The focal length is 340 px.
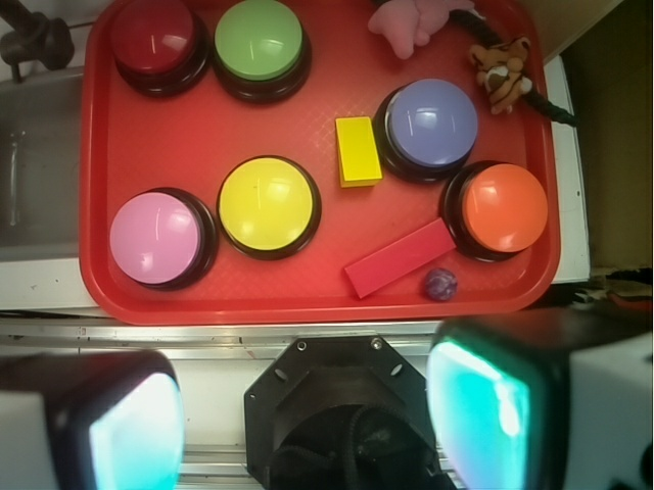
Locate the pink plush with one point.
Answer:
(413, 23)

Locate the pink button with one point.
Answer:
[155,238]

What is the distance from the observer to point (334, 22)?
0.30 m

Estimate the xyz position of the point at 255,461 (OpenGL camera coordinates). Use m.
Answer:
(-0.045, -0.175, -0.271)

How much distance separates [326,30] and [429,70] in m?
0.10

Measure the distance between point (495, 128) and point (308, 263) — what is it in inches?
8.25

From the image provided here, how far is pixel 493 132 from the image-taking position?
297 mm

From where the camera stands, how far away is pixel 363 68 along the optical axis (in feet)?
0.98

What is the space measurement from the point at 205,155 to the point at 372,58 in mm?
175

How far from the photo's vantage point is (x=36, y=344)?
295mm

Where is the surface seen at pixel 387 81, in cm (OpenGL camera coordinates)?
(7.0, 15.3, -30.0)

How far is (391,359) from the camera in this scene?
0.891 ft

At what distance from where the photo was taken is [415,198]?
0.30 m

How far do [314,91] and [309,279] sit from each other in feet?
0.55

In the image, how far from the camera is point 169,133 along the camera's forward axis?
0.29 m

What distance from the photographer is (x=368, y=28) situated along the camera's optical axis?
0.30 m
